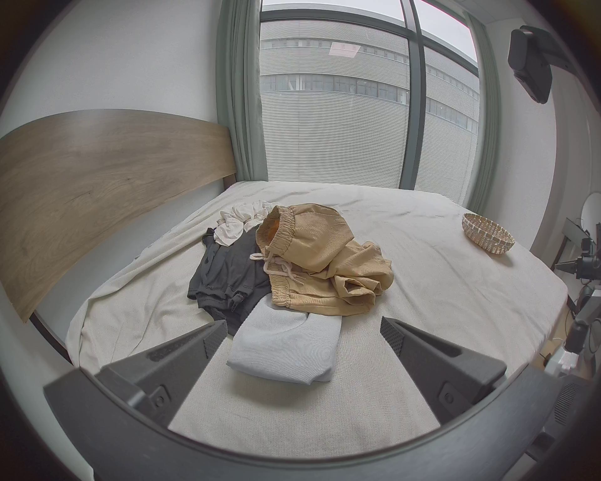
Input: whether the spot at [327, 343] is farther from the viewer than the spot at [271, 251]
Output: No
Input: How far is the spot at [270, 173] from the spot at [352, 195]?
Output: 0.853 meters
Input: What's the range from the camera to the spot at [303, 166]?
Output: 1.416 meters
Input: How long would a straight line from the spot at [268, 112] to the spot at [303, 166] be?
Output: 0.583 meters
